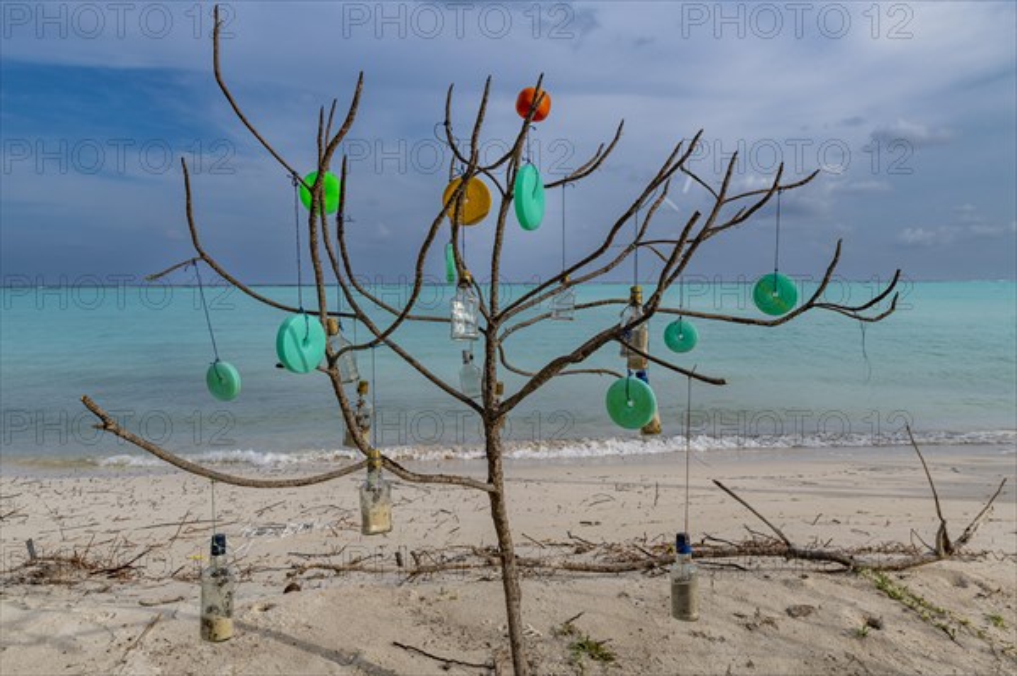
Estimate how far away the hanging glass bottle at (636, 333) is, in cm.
286.3
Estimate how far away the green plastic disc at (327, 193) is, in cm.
248.8
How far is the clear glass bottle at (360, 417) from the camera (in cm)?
260.5
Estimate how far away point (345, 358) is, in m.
2.596
